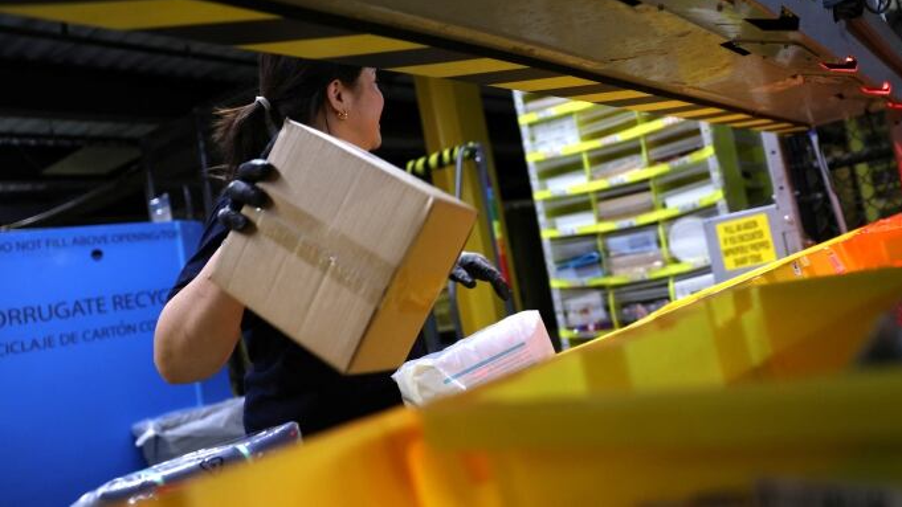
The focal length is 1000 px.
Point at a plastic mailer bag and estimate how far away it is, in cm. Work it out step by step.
Pixel: (476, 359)
Edge pixels: (400, 389), (545, 331)
Apparent size = √((545 - 400)² + (389 - 331)²) = 156 px
Physical size ≈ 35.7 cm
Distance from the camera = focal length · physical size / apparent size = 1000 · 35.7 / 156 = 228.8 cm
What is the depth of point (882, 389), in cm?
83.5
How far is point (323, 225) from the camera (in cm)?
148.5
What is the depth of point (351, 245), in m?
1.449
